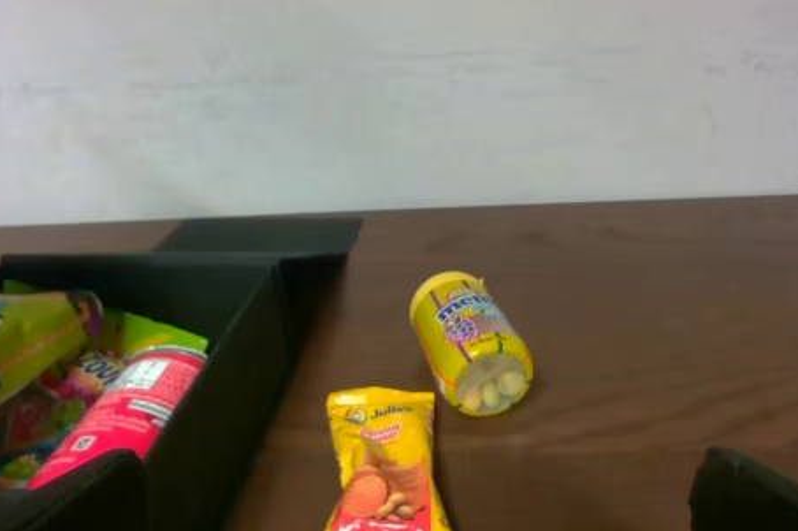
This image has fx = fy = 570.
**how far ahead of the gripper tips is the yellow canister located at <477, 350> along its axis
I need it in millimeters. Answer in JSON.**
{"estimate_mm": 197}

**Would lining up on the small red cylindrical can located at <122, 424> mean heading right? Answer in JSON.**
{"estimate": false}

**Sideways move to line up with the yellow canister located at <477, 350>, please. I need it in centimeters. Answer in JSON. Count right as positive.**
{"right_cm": 3}

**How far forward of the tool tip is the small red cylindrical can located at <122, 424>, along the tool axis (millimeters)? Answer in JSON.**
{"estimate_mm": 133}

